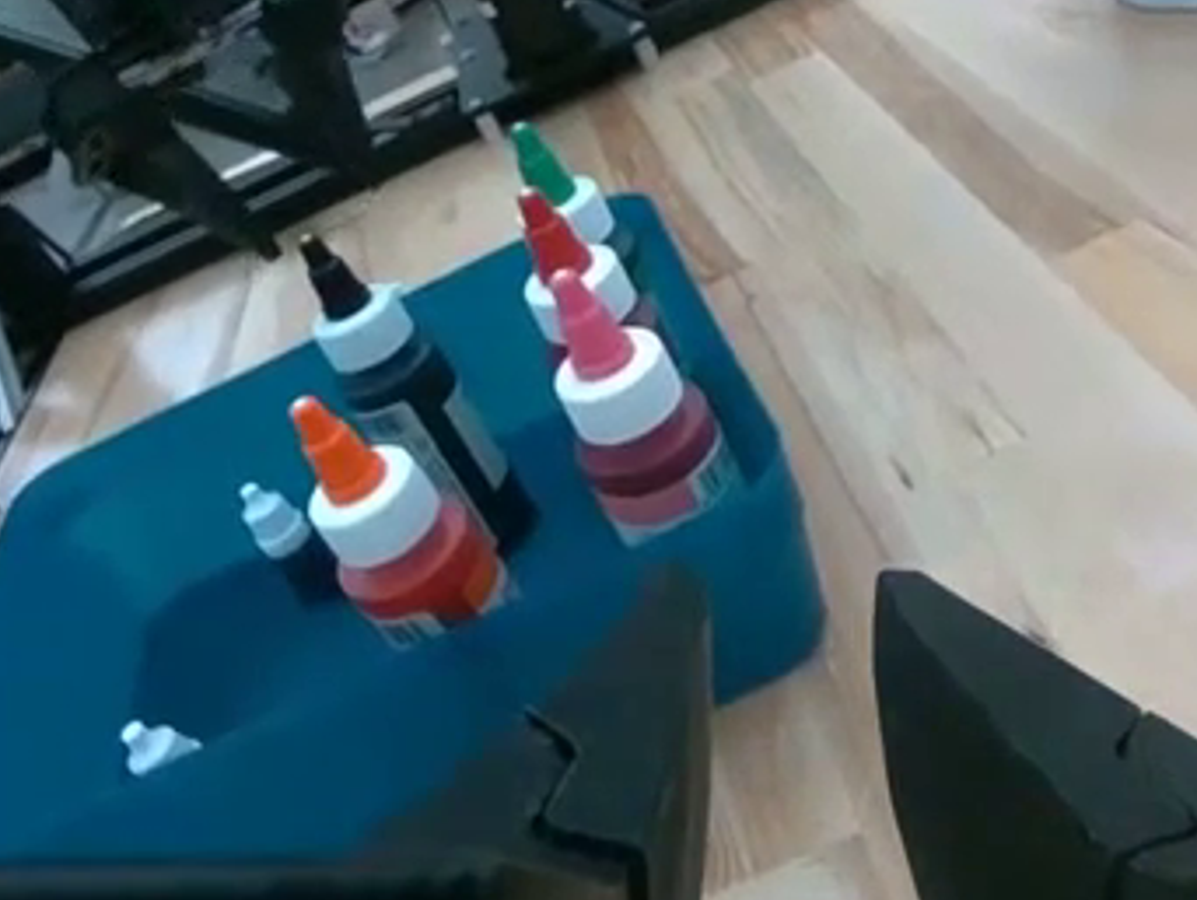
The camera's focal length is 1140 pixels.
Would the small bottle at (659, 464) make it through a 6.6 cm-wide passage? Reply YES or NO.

YES.

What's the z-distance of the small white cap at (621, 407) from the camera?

About 25.2 cm.

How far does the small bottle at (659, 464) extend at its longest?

About 6.3 cm.

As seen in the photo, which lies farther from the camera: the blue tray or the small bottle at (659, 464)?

The blue tray.

